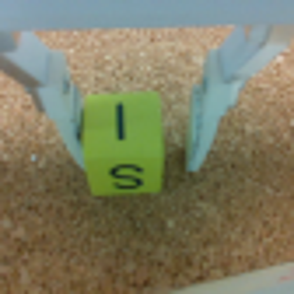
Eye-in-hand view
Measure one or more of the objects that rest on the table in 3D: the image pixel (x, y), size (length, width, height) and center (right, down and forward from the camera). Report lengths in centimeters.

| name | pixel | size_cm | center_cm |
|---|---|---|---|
| yellow-green letter cube | [124, 138] | [3.6, 3.4, 3.6] | [-1.1, 0.0, 17.3] |

